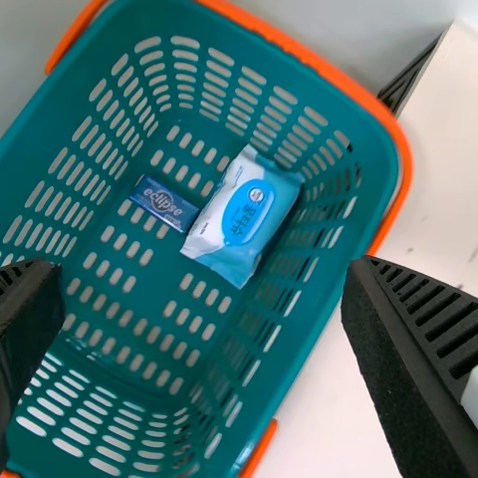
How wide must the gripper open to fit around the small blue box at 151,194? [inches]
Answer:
It measures about 1.4 in.
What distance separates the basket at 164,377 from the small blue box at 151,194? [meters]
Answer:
My estimate is 0.215 m.
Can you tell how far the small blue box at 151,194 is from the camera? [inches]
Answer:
Roughly 17.8 in.
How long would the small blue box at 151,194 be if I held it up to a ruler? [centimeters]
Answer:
7.6 cm end to end.
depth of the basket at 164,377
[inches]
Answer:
I'd say 17.9 in.
